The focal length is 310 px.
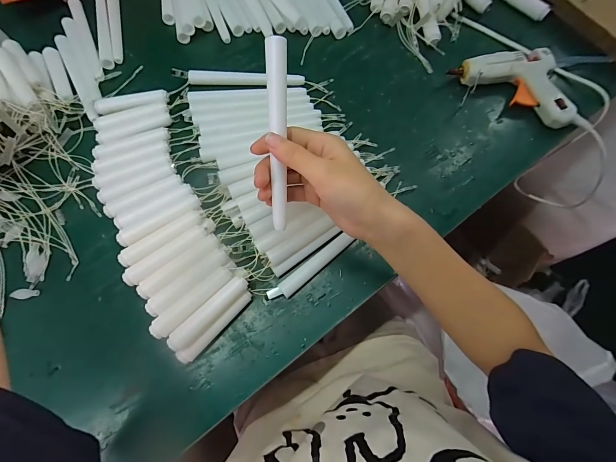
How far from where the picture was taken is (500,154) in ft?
1.194

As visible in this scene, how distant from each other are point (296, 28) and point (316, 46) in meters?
0.037

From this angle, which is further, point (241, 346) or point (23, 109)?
point (23, 109)

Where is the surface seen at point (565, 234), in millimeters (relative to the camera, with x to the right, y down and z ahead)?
(692, 9, 825)

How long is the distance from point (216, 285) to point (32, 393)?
0.214m

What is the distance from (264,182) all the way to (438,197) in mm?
211

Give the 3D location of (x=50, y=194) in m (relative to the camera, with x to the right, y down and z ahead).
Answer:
(-0.312, -0.044, 0.373)

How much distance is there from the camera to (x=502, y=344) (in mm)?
265

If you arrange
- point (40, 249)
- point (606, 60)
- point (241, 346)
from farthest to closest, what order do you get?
point (606, 60)
point (40, 249)
point (241, 346)

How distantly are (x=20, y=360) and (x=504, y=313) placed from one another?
18.80 inches

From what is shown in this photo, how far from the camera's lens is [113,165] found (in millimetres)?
366

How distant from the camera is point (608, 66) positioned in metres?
0.399

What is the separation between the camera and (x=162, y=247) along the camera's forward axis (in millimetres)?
318

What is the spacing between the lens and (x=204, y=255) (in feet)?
1.030

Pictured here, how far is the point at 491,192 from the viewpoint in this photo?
34.4 centimetres

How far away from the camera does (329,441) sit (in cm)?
28.3

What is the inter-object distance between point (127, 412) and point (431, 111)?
48.1 cm

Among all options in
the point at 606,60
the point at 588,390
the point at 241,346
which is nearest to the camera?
the point at 588,390

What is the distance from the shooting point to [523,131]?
1.218 ft

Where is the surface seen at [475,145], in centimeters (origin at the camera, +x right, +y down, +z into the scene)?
(20.2, -10.3, 37.1)

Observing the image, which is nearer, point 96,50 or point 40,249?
point 40,249

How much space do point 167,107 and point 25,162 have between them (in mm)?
186

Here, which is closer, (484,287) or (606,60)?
(484,287)
